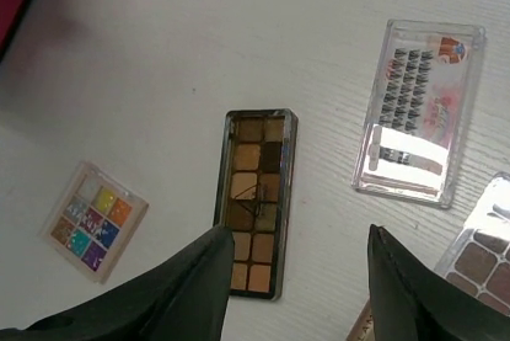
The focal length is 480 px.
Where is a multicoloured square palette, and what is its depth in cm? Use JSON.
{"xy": [94, 220], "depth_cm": 37.4}
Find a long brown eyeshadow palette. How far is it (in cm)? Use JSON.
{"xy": [258, 158], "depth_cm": 34.0}
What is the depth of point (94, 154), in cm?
39.1
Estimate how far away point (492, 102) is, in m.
0.30
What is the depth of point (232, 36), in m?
0.37
